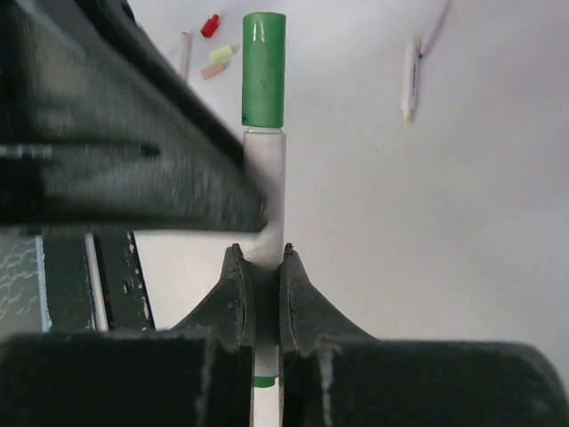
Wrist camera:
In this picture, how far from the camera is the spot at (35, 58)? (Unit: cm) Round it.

10

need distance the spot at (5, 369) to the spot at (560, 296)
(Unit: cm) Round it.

35

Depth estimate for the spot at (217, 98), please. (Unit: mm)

477

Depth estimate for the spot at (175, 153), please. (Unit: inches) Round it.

4

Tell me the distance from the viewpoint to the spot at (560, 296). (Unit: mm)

290

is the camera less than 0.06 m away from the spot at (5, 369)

Yes

